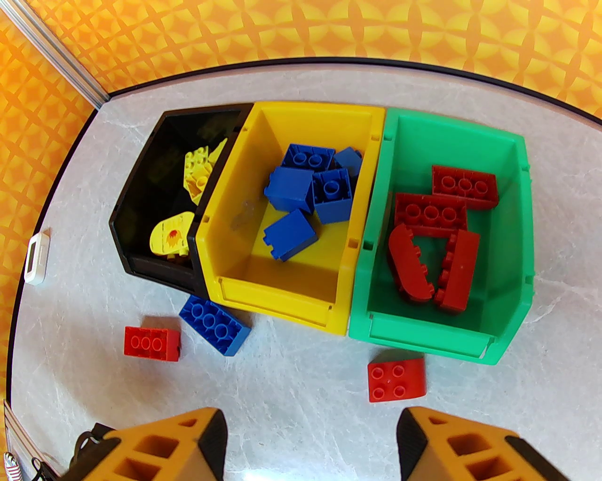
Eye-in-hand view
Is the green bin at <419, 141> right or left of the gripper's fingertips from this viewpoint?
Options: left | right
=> right
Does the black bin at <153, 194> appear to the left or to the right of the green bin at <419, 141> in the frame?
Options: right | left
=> left
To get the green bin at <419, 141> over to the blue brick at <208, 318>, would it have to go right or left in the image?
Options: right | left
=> left
